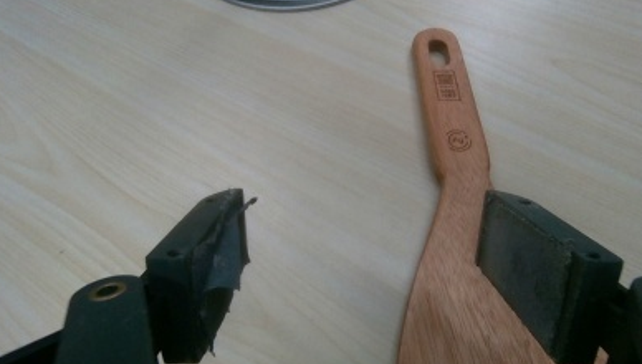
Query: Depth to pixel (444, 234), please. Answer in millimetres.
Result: Roughly 149 millimetres from the viewpoint.
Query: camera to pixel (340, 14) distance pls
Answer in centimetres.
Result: I'd say 22 centimetres.
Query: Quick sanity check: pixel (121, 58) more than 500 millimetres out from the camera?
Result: No.
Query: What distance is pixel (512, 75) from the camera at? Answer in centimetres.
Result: It's about 19 centimetres away.
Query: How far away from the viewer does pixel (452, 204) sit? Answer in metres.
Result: I'd say 0.15 metres.
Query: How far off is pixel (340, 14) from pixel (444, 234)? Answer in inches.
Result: Roughly 6 inches.
